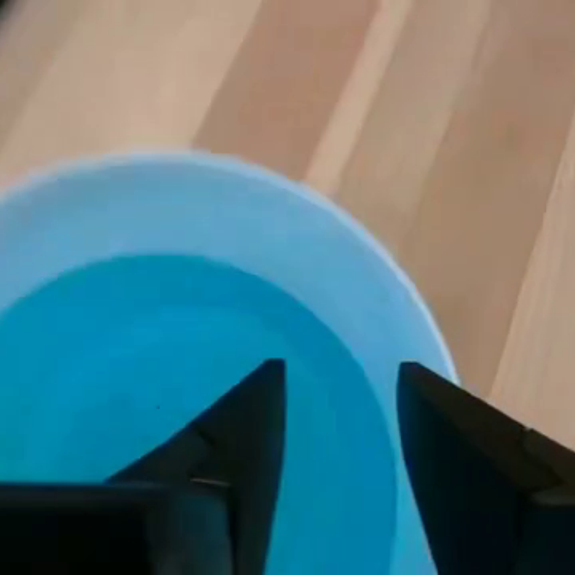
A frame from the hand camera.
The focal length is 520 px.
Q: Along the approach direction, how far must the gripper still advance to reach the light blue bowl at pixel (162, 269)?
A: The light blue bowl at pixel (162, 269): 62 millimeters.
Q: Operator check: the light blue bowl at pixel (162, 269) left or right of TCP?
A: The answer is left.
